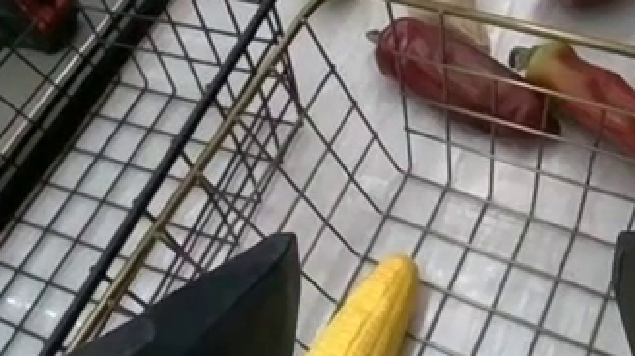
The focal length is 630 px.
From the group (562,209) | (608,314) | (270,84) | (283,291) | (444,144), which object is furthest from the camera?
(270,84)

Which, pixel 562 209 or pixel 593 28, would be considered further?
pixel 593 28

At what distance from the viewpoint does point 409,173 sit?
1.254 feet

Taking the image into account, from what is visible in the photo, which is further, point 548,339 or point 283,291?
point 548,339

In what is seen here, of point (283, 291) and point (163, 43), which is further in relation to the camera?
point (163, 43)

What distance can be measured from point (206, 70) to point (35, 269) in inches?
6.87

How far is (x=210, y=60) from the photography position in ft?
1.489

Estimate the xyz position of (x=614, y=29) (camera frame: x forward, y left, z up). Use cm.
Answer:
(39.4, -19.9, 9.9)

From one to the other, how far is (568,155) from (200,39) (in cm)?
28.9

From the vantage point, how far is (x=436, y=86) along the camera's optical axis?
14.94 inches

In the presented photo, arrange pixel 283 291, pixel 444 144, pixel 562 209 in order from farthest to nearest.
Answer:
pixel 444 144 > pixel 562 209 > pixel 283 291

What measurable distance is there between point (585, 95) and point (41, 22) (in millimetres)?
1696

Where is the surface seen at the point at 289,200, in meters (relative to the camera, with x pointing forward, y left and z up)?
(0.396, 0.016, -0.014)

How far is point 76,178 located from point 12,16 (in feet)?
4.926

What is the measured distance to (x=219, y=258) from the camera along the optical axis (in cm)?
38.7

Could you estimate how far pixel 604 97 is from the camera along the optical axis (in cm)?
33.3

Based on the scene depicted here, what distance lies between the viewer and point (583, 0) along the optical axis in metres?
0.386

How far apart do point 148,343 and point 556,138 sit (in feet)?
1.008

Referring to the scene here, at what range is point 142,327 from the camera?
74 millimetres

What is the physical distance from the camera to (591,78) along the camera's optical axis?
1.116 ft

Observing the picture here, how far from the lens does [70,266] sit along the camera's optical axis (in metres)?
0.414

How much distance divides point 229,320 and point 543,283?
11.20 inches

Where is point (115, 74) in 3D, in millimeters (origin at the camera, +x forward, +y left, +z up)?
(483, 147, 77)
